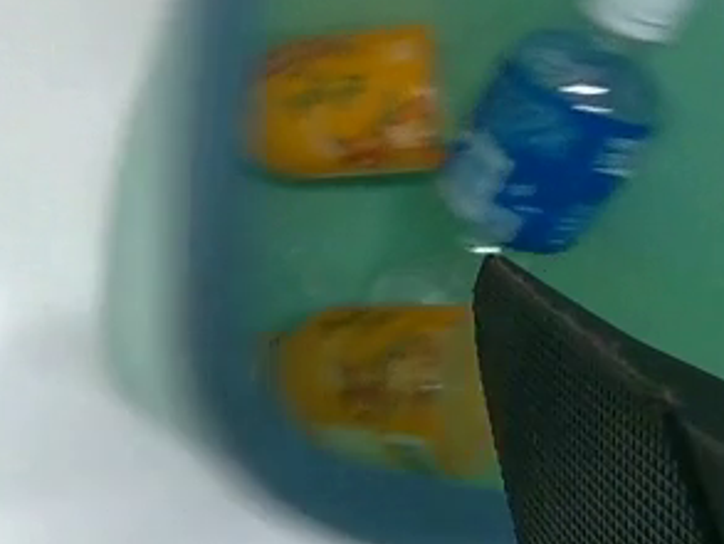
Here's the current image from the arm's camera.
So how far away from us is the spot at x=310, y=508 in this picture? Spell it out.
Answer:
Twenty-one centimetres.
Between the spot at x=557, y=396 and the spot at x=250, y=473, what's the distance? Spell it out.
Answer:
Ten centimetres.
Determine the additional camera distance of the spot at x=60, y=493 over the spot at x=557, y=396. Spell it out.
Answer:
Thirty-one centimetres.
